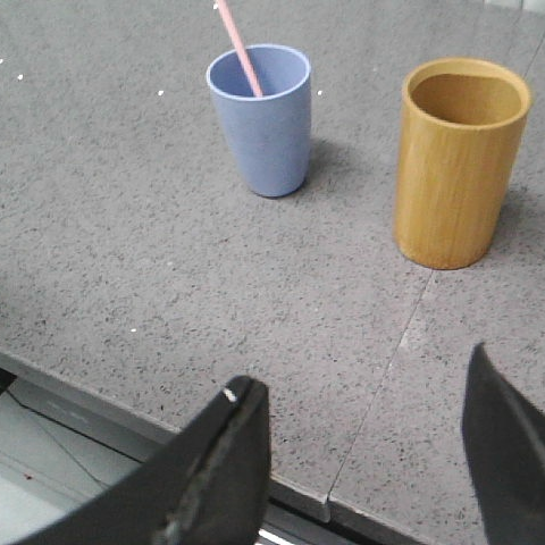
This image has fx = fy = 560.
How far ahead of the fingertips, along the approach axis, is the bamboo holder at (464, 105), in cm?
around 31.6 centimeters
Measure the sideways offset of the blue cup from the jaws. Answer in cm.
7.0 centimeters to the left
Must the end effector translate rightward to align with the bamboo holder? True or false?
true
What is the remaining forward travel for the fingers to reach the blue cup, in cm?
around 33.0 centimeters
